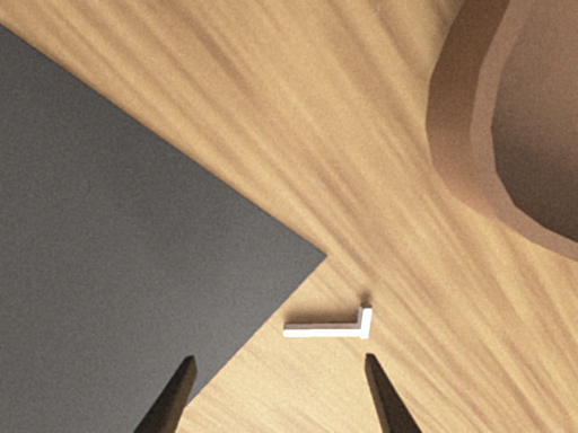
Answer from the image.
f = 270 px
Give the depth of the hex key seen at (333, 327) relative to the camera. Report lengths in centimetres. 12.3 centimetres.
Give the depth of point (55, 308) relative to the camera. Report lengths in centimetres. 11.9 centimetres.
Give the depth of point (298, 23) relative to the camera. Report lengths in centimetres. 8.4 centimetres.
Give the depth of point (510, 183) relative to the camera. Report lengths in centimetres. 10.1 centimetres.
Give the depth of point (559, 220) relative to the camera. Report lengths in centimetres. 10.7 centimetres.
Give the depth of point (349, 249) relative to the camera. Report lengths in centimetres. 11.3 centimetres.
